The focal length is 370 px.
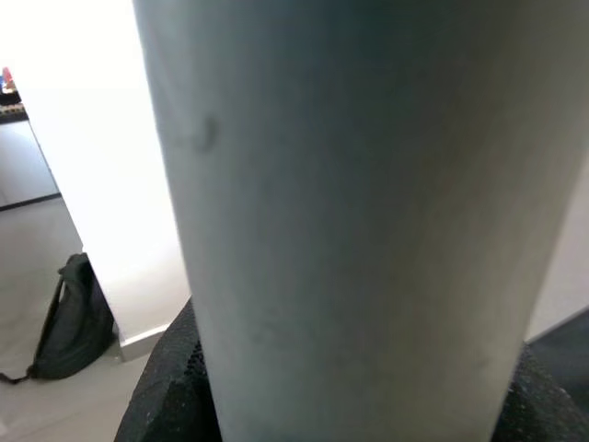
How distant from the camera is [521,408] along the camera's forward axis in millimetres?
63

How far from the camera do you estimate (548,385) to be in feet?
0.21

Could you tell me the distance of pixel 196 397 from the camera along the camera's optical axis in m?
0.06

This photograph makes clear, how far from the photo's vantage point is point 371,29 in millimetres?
37

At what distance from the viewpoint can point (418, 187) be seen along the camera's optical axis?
0.04m

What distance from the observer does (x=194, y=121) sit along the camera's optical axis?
4.6cm

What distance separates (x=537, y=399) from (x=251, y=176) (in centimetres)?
6.1

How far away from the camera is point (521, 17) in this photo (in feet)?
0.12

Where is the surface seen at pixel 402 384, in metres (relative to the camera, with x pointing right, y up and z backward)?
(0.016, -0.025, -0.056)

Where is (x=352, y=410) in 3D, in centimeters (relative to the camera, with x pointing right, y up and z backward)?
(0.9, -3.0, -5.8)

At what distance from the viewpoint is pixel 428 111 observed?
40 millimetres

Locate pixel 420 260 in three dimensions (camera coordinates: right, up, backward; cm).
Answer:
(1.6, -0.5, -4.8)

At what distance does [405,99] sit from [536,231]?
26 mm

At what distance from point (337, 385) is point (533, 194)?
0.04m

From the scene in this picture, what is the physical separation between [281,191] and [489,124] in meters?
0.03

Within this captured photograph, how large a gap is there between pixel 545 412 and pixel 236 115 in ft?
0.22

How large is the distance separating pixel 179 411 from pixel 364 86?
2.23 inches

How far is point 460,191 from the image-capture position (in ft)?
0.14
